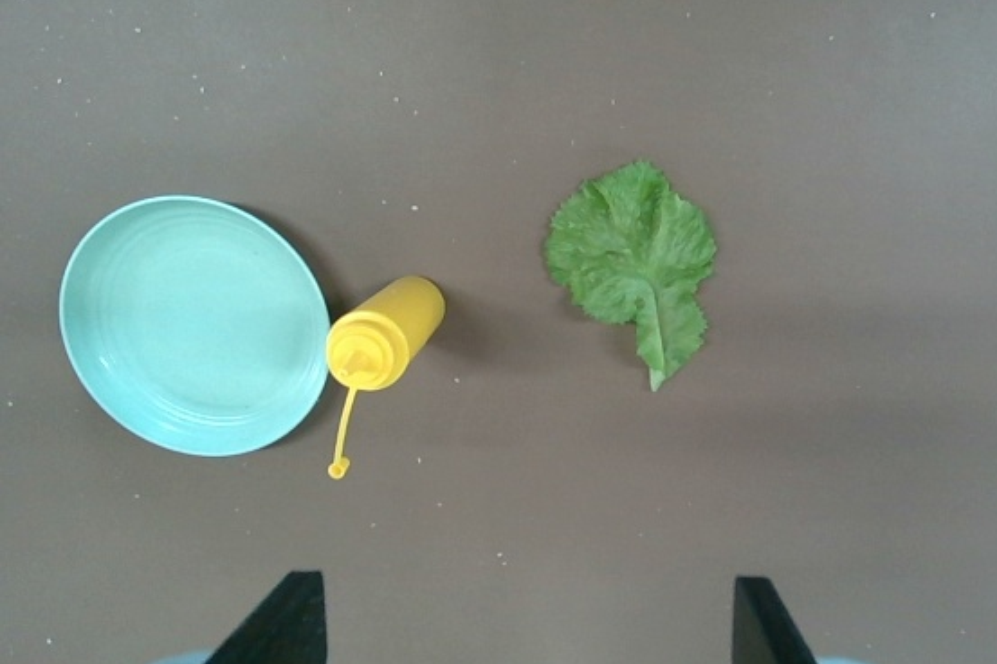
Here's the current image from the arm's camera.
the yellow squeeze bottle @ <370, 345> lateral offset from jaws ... 4.1 inches left
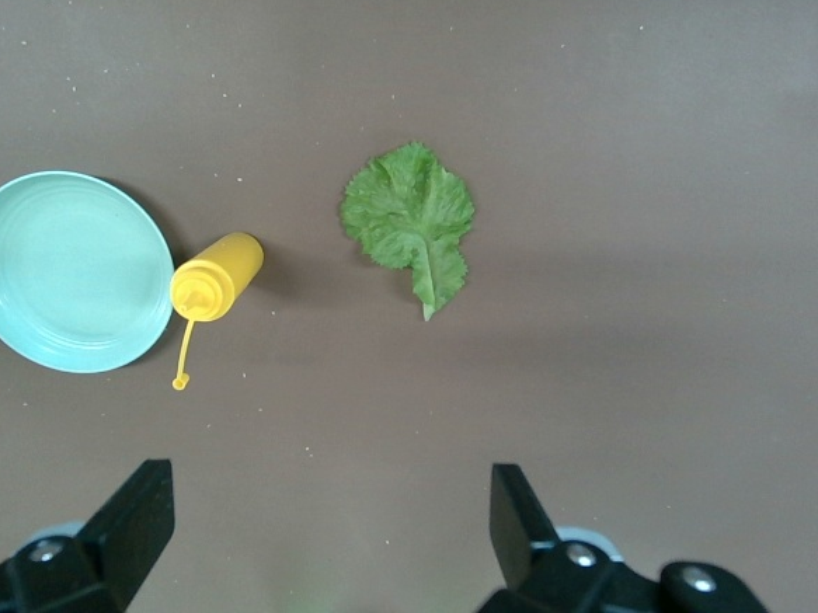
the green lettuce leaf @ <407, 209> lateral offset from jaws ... 1.9 inches right
